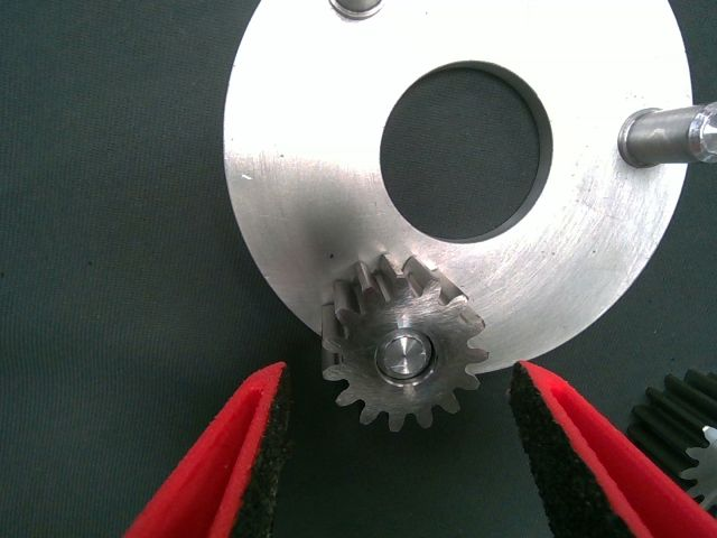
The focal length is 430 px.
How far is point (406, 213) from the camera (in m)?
0.13
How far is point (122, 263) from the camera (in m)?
0.13
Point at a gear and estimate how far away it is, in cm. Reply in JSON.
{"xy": [397, 327], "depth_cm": 10.9}
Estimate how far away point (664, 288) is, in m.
0.15
